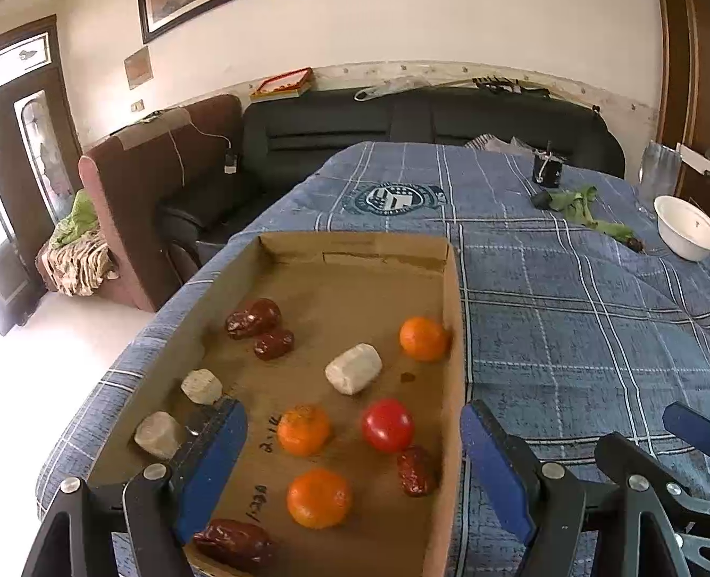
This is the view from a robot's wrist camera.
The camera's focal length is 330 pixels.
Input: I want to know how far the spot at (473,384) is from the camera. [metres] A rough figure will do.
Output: 0.22
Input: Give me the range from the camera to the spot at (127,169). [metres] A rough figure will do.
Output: 1.07
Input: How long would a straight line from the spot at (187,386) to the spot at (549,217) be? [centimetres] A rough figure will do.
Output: 45
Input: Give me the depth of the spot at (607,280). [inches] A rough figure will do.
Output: 11
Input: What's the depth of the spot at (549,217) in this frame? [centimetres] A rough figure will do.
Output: 38
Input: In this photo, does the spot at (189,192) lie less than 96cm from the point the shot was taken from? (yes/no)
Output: no
